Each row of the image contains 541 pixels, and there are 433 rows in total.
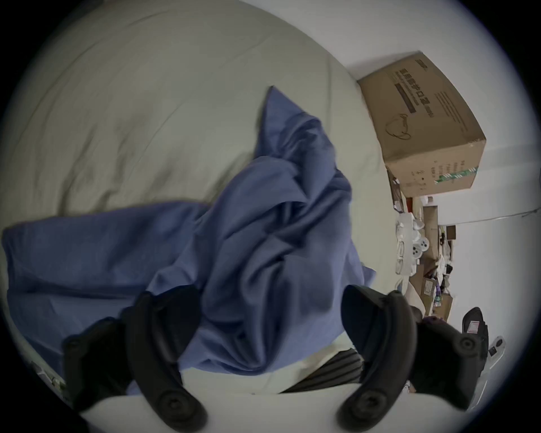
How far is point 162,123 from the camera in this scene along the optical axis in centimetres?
11.9

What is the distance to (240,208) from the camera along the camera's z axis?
0.15 meters

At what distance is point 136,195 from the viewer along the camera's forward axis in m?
0.11

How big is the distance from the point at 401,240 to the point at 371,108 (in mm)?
637

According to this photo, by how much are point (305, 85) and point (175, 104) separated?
0.27m

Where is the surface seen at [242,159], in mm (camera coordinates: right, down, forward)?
(-31, -64, 167)

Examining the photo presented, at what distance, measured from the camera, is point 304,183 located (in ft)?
0.63

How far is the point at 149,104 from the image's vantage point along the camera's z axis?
0.357 feet

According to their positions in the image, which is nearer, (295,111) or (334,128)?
(295,111)

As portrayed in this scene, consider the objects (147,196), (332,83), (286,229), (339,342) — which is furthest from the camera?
(332,83)

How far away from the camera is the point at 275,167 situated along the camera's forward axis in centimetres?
17.2

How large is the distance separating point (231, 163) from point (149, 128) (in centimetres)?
9.6

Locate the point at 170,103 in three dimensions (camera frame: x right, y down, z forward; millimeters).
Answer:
(-108, -124, 122)

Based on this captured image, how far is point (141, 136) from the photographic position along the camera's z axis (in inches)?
4.22

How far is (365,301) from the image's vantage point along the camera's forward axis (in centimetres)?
6.8

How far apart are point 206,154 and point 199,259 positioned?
101mm

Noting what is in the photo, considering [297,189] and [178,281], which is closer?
[178,281]

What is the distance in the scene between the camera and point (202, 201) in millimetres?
139

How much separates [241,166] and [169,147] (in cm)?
7.7

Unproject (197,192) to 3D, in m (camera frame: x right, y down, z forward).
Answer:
(-0.068, -0.022, 0.137)

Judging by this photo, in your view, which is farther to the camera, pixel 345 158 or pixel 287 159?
pixel 345 158

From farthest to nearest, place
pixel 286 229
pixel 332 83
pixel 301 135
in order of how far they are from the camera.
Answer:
pixel 332 83, pixel 301 135, pixel 286 229

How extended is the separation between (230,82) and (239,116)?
0.07 metres
